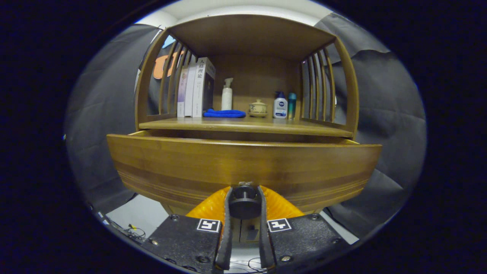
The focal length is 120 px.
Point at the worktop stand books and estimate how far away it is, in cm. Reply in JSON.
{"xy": [195, 89], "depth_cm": 37.1}
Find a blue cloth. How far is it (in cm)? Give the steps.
Position in the image: (224, 113)
Opposite edges: (204, 113), (245, 114)
Size in the image = √((245 − 204)² + (114 − 113)²) = 41 px
Real size ≈ 14.5 cm
Depth = focal length × real size / size in the image = 120 × 14.5 / 41 = 42.4 cm
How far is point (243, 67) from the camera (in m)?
0.488
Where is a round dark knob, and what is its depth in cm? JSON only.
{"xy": [244, 203], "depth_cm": 10.2}
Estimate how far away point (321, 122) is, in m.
0.366
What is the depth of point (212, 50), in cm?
40.7
